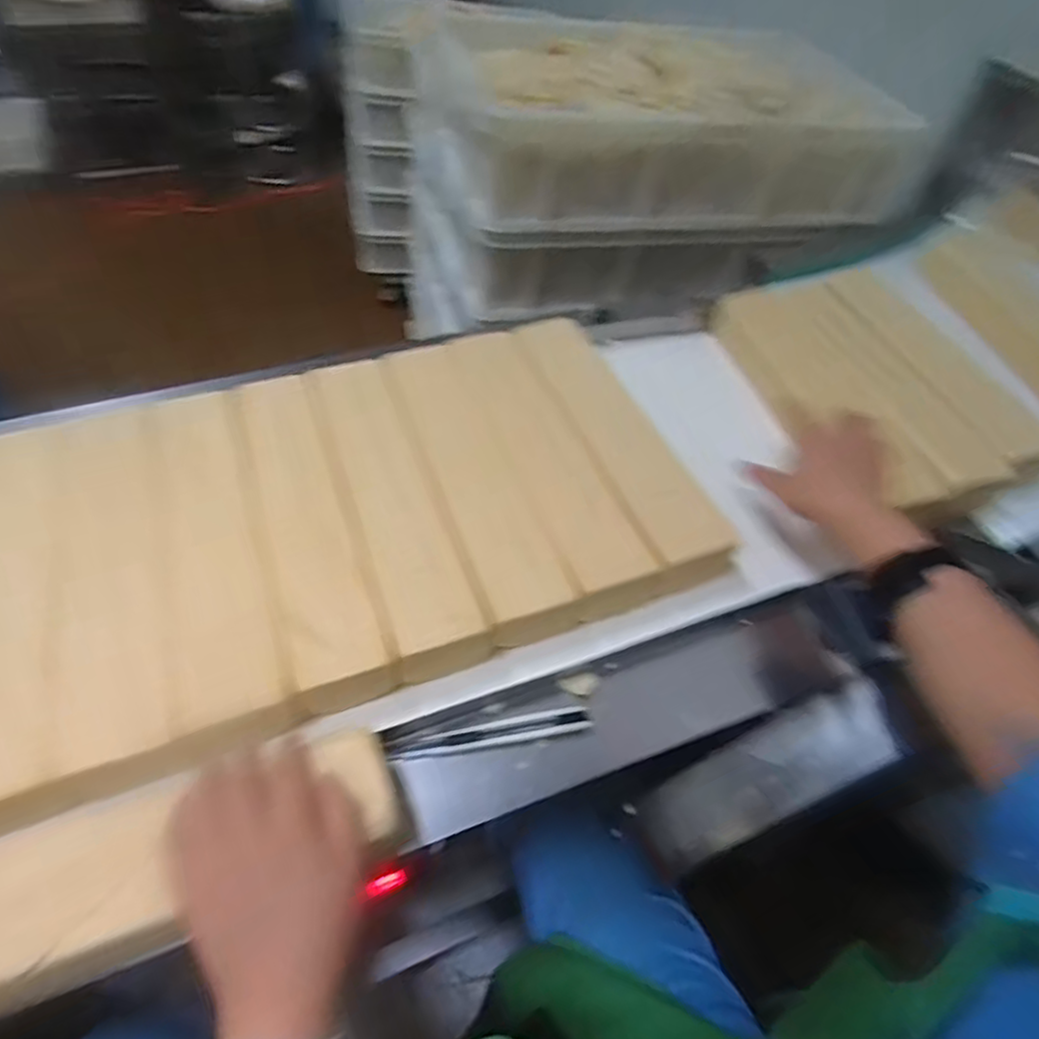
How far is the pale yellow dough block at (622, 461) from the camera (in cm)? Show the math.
Edge pixels: (534, 324), (710, 566)
Real span ≈ 30.5 cm
Span in the image = √((710 − 534)² + (566 − 324)²) = 299 px
Focal length ≈ 660 px
Distance from the camera = focal length × real span ÷ span in the image = 660 × 30.5 ÷ 299 = 67.3 cm
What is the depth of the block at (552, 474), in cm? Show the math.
Edge pixels: (479, 336), (624, 600)
Real span ≈ 30.4 cm
Span in the image = √((624 − 479)² + (600 − 336)²) = 301 px
Distance from the camera = focal length × real span ÷ span in the image = 660 × 30.4 ÷ 301 = 66.7 cm
